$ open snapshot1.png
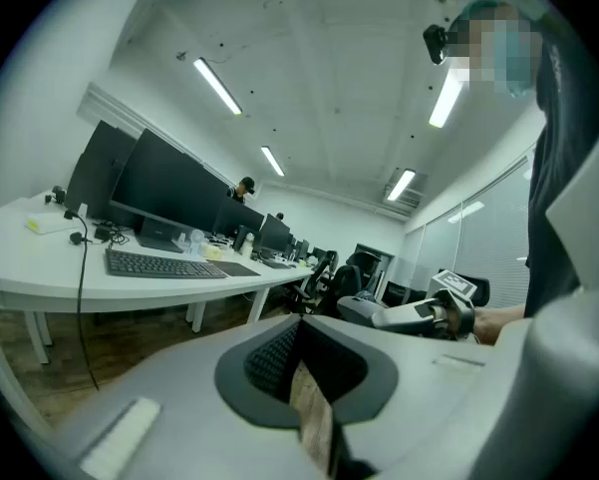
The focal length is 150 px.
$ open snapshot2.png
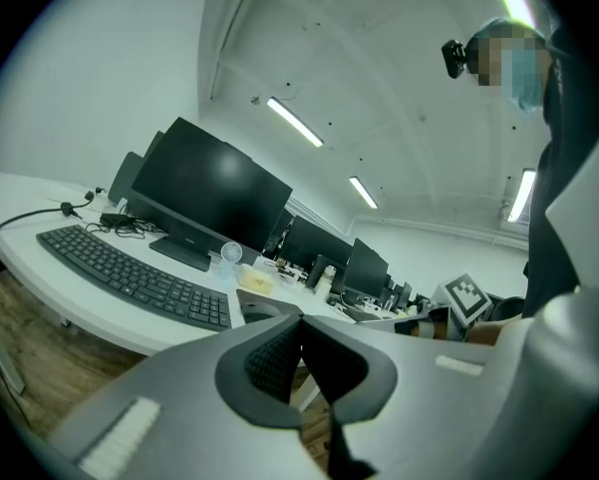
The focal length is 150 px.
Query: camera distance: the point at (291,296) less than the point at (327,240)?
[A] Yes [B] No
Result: A
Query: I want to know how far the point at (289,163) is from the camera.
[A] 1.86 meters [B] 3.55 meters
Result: B
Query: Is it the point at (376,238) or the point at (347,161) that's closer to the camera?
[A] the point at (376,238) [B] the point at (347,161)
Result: B
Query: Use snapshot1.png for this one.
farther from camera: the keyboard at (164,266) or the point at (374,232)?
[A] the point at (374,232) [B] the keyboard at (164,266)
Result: A
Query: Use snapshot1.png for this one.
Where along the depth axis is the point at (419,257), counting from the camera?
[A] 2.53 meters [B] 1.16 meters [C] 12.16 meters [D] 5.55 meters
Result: A
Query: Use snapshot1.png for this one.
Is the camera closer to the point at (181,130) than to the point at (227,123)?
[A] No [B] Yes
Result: B
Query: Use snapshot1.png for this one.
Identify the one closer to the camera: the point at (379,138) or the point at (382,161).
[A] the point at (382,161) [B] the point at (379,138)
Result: B
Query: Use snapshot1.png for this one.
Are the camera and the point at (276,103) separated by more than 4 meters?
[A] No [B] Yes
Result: A
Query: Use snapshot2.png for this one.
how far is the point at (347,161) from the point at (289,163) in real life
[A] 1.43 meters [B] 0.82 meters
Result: A
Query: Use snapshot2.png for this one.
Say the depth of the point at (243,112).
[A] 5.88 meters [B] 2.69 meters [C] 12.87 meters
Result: B
